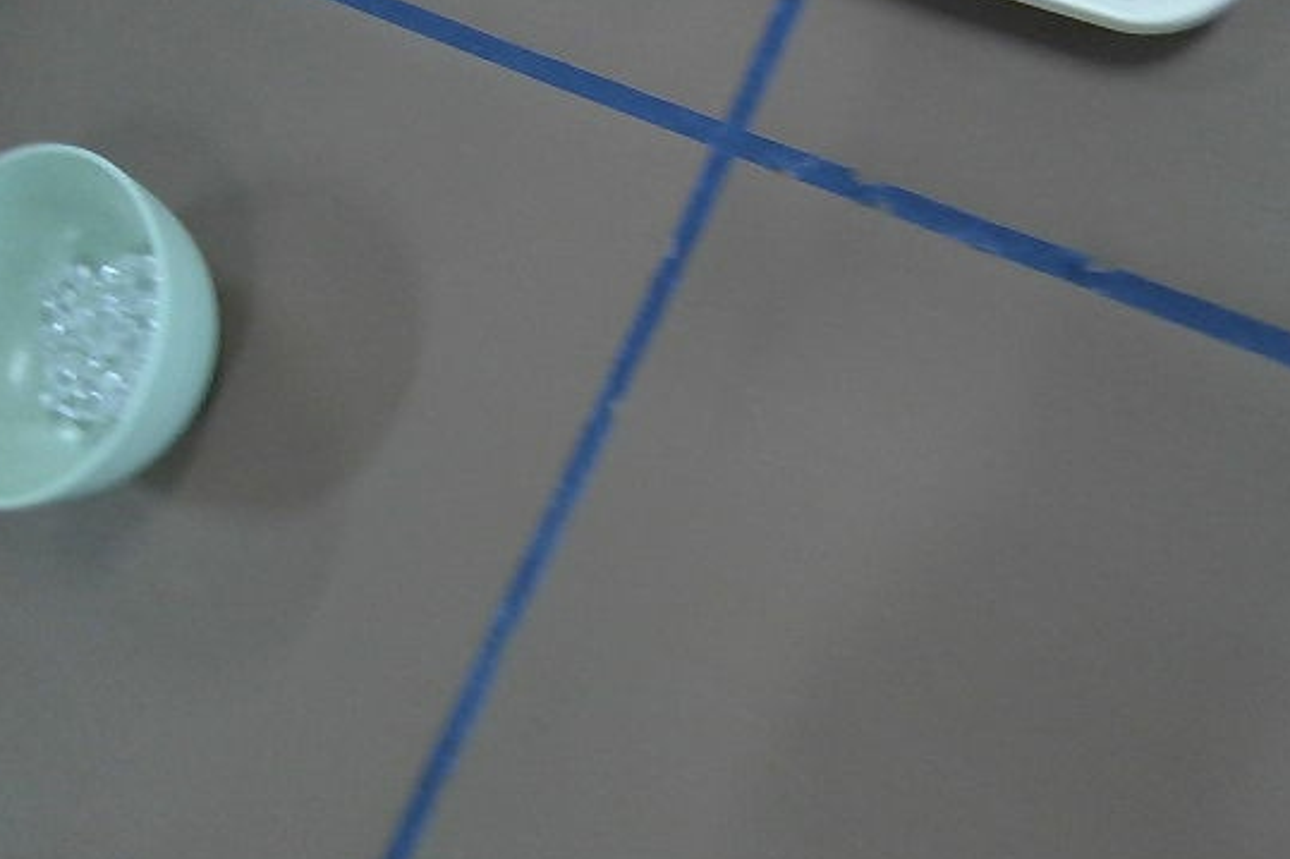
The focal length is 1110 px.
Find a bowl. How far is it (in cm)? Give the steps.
Pixel: (87, 285)
Edges: (89, 151), (89, 491)
Size in pixels = 491 - 151 = 340 px
Real size: about 12.7 cm
Depth = focal length * real size / size in pixels = 1110 * 12.7 / 340 = 41.5 cm
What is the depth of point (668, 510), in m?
0.377
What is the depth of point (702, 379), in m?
0.382
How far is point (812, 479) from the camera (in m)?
0.364
